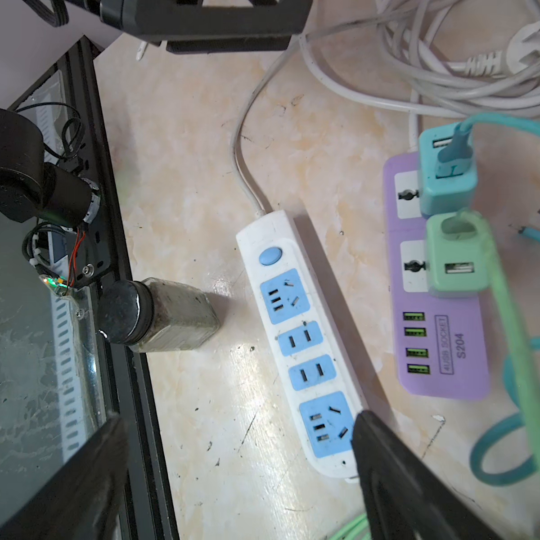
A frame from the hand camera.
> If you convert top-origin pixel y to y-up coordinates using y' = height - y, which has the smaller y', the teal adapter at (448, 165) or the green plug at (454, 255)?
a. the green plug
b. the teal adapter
a
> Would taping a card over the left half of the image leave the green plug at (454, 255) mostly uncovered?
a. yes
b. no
a
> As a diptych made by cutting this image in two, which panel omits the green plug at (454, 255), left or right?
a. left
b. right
a
